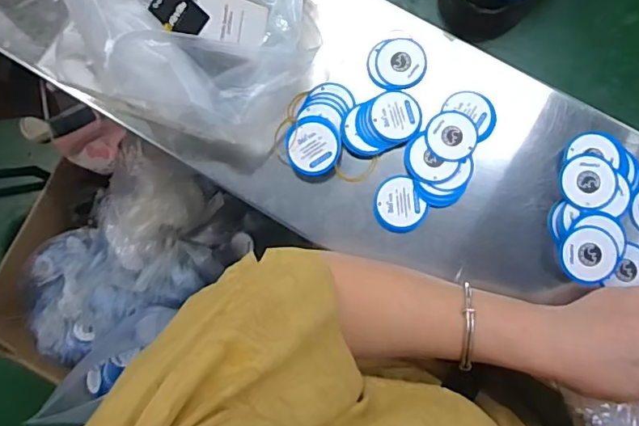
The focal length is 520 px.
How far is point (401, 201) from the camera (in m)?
0.471
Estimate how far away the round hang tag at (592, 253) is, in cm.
44.3
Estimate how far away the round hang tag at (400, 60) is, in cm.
49.4
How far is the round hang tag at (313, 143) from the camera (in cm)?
47.8
